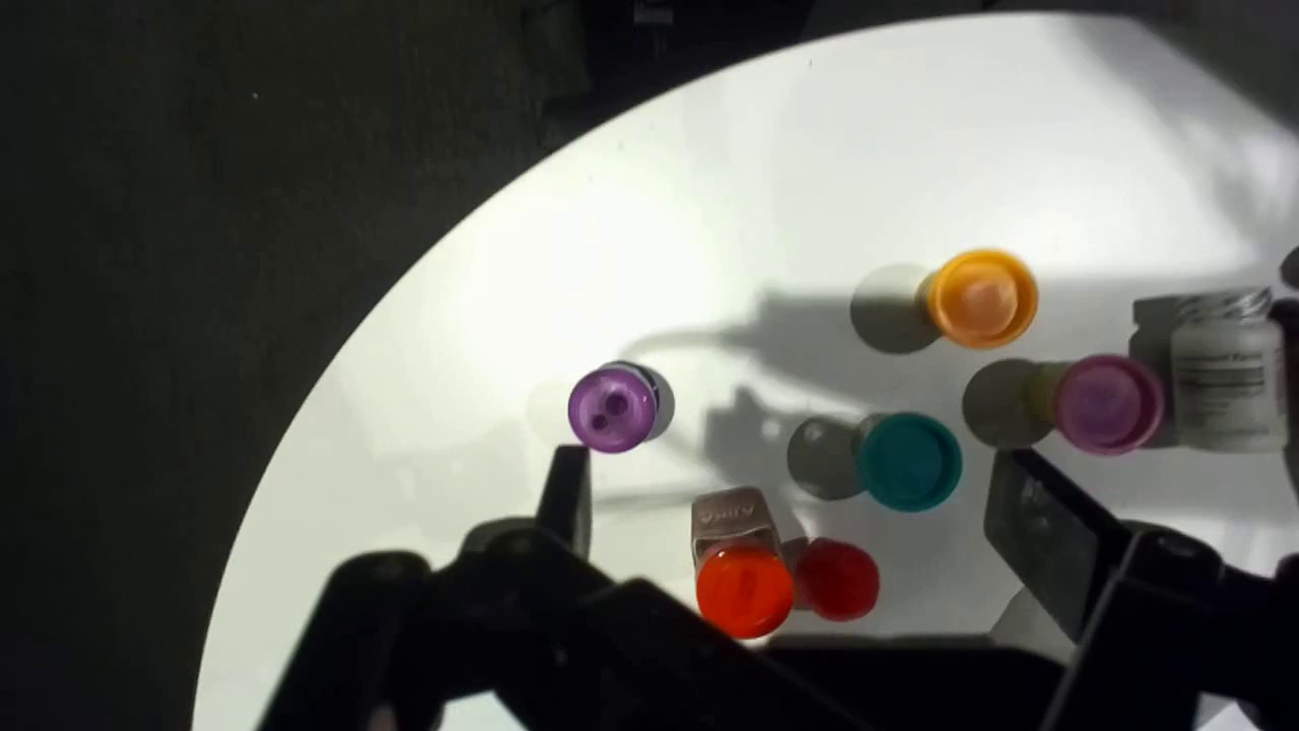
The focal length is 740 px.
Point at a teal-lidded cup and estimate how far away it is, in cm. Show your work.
Pixel: (904, 450)
Edges: (855, 462), (962, 462)
Apparent span = 962 - 855 = 107 px
Actual span ~ 5.2 cm
Distance from the camera = focal length * actual span / apparent span = 740 * 5.2 / 107 = 36.0 cm
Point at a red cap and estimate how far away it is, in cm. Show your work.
Pixel: (836, 575)
Edges: (825, 617), (849, 545)
Apparent span = sqrt((849 - 825)**2 + (617 - 545)**2) = 76 px
Actual span ~ 4.1 cm
Distance from the camera = focal length * actual span / apparent span = 740 * 4.1 / 76 = 39.9 cm
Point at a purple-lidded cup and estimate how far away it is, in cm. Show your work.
Pixel: (615, 392)
Edges: (568, 407), (658, 407)
Apparent span = 658 - 568 = 90 px
Actual span ~ 4.6 cm
Distance from the camera = focal length * actual span / apparent span = 740 * 4.6 / 90 = 37.8 cm
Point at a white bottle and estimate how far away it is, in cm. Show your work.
Pixel: (1229, 343)
Edges: (1223, 291), (1233, 450)
Apparent span = sqrt((1233 - 1223)**2 + (450 - 291)**2) = 159 px
Actual span ~ 8.1 cm
Distance from the camera = focal length * actual span / apparent span = 740 * 8.1 / 159 = 37.7 cm
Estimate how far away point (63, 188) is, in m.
1.31
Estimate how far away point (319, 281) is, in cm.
129.7
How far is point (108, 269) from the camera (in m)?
1.32
